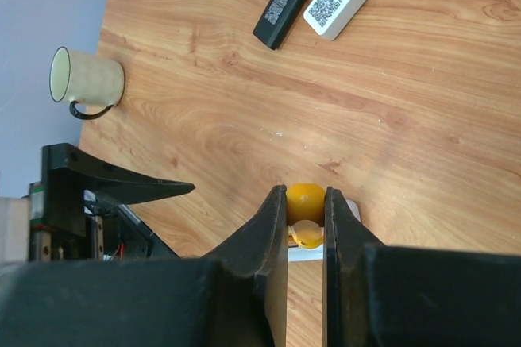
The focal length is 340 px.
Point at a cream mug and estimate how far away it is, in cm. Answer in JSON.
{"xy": [86, 75], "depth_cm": 53.1}
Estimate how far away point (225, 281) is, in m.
0.042
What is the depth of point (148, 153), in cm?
52.8
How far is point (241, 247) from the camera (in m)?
0.083
